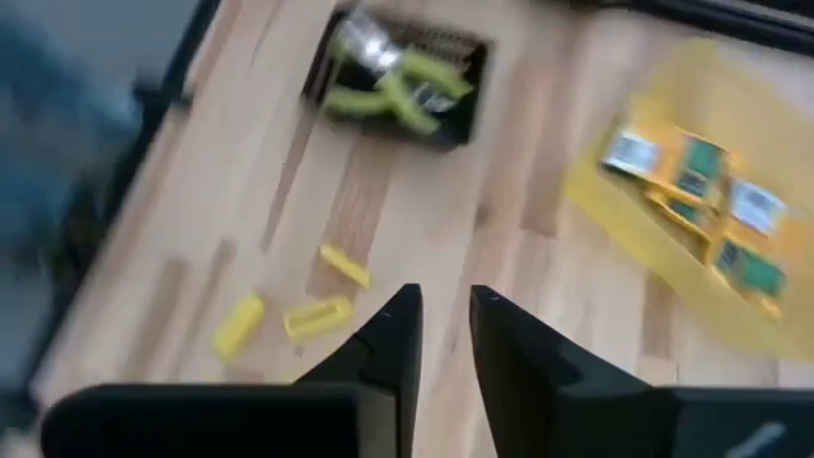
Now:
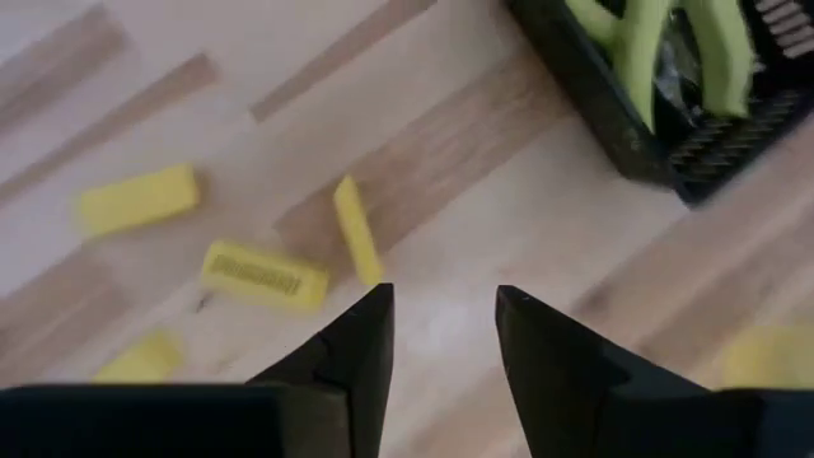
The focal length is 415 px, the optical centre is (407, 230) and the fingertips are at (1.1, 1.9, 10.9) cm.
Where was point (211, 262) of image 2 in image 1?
[288, 325]
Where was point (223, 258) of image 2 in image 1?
[292, 319]
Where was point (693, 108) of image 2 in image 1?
[453, 102]
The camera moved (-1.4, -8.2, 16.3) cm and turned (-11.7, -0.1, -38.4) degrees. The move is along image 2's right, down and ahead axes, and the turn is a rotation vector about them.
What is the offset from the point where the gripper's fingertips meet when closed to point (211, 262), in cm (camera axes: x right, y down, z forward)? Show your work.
Same point in image 1: (288, 325)
Lens distortion: small
With the camera's turn undone = (288, 325) rotated by (11.7, 0.1, 38.4) degrees = (284, 152)
Shift in y = 152 − 262 = -110 px
Pixels from centre = 152 − 230 = -78 px
Depth = (focal length × move down − pixels from centre × move ahead) ÷ shift = (415 × (-8.2) − (-78) × 16.3) ÷ (-110) = (-3403 − (-1271.4)) ÷ (-110) = -2131.6 ÷ (-110) = 19.4 cm
Right of the camera = (x − centre x) × depth ÷ focal length = (211 − 407) × 19.4 ÷ 415 = -9.2 cm
Down from the camera = (y − centre y) × depth ÷ focal length = (262 − 230) × 19.4 ÷ 415 = 1.5 cm
From the fingertips = (right, down, depth) − fingertips = (-9.2, 1.5, 19.4) − (1.1, 1.9, 10.9) = (-10.3, -0.4, 8.5) cm
Between the fingers? no
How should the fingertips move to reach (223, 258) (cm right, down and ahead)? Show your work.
Same point in image 1: (292, 319)
Lens distortion: small
With the camera's turn undone = (292, 319) rotated by (11.7, 0.1, 38.4) degrees = (290, 150)
Shift in y = 150 − 258 = -108 px
Pixels from centre = 150 − 230 = -80 px
Depth = (focal length × move down − pixels from centre × move ahead) ÷ shift = (415 × (-8.2) − (-80) × 16.3) ÷ (-108) = (-3403 − (-1304)) ÷ (-108) = -2099 ÷ (-108) = 19.4 cm
Right of the camera = (x − centre x) × depth ÷ focal length = (223 − 407) × 19.4 ÷ 415 = -8.6 cm
Down from the camera = (y − centre y) × depth ÷ focal length = (258 − 230) × 19.4 ÷ 415 = 1.3 cm
From the fingertips = (right, down, depth) − fingertips = (-8.6, 1.3, 19.4) − (1.1, 1.9, 10.9) = (-9.7, -0.6, 8.5) cm
Between the fingers? no
